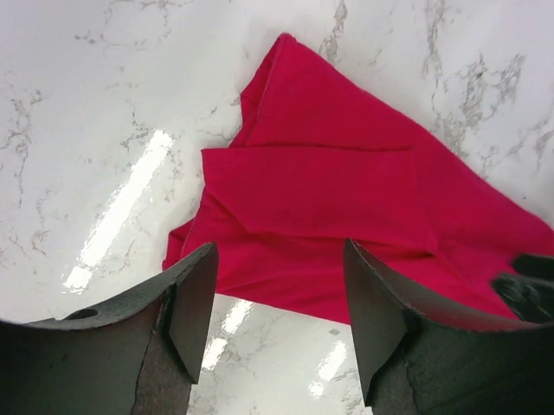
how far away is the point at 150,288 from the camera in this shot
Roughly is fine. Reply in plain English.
The camera's distance to the point at 150,288 comes out to 9 cm.
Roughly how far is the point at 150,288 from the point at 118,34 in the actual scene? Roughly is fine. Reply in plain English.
Straight-line distance, the point at 150,288 to the point at 118,34: 25 cm.
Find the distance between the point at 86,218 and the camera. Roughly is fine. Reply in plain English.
The camera's distance to the point at 86,218 comes out to 28 cm.
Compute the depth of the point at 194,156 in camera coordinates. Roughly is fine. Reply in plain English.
From where the picture was taken, the point at 194,156 is about 29 cm away.
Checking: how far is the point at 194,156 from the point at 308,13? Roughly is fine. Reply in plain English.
Taking depth into account, the point at 194,156 and the point at 308,13 are 16 cm apart.
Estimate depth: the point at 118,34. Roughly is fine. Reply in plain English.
The distance from the camera to the point at 118,34 is 26 cm.
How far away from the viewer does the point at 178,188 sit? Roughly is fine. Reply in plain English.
The distance between the lens and the point at 178,188 is 29 cm.
